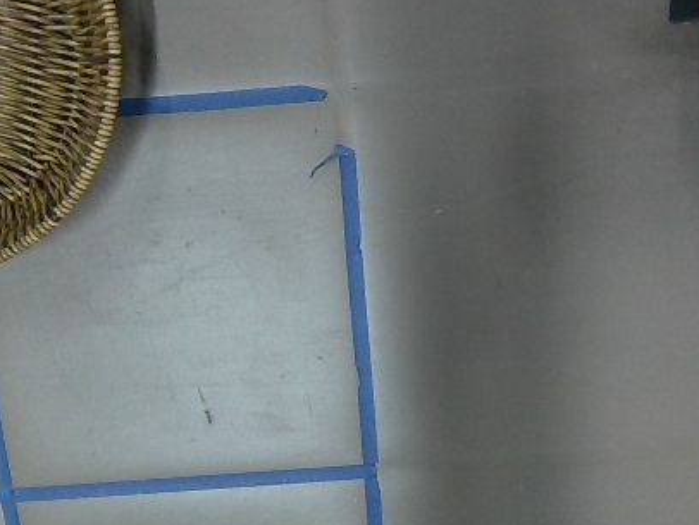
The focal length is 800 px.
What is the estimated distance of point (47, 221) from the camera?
1.475ft

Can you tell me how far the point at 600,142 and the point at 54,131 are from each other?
0.316 meters

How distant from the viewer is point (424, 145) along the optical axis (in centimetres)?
47.2

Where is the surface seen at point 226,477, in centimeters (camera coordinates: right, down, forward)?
(-7.9, 13.8, 50.7)

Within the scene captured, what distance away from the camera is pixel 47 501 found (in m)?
0.514

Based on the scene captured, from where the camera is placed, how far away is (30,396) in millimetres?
504

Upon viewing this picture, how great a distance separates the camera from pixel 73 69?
0.465 m

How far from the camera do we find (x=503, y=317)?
48.4 cm

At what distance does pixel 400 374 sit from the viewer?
49.2 cm

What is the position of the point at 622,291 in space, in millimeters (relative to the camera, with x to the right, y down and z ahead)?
(167, 18, 478)

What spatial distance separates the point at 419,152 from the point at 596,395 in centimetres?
18.7

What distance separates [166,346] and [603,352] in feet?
0.888

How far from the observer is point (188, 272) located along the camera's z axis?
0.488 m

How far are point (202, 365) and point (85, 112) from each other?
0.162m

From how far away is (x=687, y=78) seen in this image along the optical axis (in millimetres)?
461

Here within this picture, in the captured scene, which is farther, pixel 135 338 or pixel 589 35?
pixel 135 338

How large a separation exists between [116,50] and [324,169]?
5.07 inches

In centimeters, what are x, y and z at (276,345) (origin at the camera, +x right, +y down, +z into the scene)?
(-4.5, 5.1, 49.2)

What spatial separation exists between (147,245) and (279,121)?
0.109 m

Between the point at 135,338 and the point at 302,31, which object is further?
the point at 135,338
